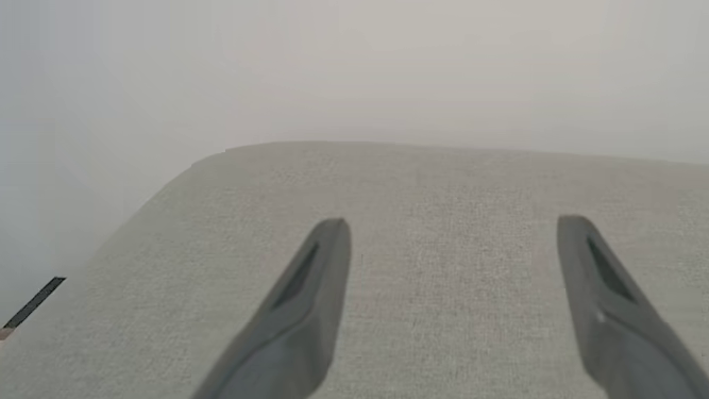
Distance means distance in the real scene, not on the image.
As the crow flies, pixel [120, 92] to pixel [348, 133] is 0.296 m.
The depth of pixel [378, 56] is 0.624 m.
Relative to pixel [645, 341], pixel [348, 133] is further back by 0.615 m.
